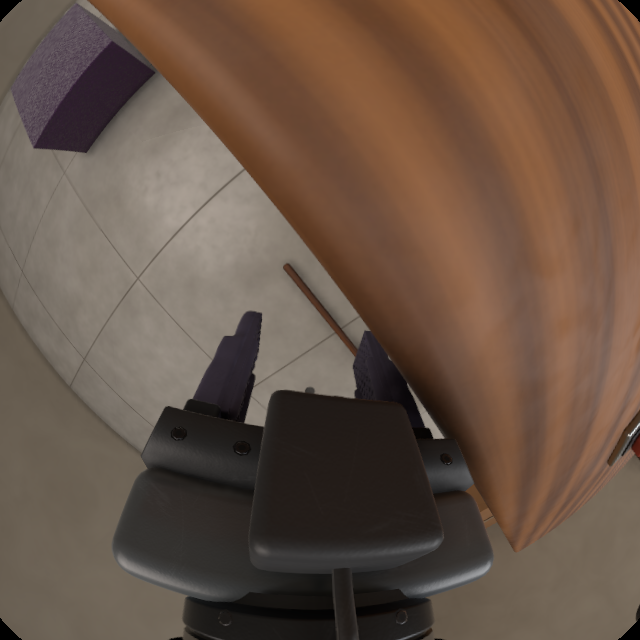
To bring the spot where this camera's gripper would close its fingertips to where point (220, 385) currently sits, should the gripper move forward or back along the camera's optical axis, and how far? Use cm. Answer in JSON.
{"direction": "back", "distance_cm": 6.7}

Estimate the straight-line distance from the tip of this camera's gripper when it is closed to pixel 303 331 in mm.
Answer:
772

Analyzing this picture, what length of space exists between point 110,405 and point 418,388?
157.4 centimetres

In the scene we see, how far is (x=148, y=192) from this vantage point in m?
0.685

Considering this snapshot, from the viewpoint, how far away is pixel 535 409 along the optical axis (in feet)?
0.259

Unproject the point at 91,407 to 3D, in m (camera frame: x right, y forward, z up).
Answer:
(-1.320, 1.058, -0.505)

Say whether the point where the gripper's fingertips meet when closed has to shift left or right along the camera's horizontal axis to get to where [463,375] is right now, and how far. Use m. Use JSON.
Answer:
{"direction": "right", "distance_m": 0.047}

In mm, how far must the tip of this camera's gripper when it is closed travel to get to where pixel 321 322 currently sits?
759

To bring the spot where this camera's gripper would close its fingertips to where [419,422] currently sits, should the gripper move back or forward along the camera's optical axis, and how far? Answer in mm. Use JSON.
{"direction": "back", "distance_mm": 64}

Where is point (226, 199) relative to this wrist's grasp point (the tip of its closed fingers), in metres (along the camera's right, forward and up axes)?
(-0.285, 0.570, 0.388)

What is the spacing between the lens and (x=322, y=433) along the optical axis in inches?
1.80

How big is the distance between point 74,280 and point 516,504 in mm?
1406

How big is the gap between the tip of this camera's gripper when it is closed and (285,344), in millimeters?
799

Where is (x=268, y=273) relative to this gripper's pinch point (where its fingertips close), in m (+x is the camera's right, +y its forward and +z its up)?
(-0.161, 0.677, 0.163)

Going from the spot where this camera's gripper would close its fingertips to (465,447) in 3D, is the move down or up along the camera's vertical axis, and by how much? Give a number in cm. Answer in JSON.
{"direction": "down", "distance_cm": 3.8}

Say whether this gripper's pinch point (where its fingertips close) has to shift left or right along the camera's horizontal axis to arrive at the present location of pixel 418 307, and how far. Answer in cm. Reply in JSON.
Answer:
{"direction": "right", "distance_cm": 2.8}

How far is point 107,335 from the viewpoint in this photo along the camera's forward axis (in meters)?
0.887

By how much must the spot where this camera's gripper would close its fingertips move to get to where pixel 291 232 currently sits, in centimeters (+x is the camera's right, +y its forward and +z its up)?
(-8.3, 62.8, 28.5)

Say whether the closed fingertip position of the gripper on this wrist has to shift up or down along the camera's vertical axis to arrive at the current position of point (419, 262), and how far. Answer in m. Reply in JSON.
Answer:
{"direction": "up", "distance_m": 0.025}

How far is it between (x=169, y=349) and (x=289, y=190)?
1071mm
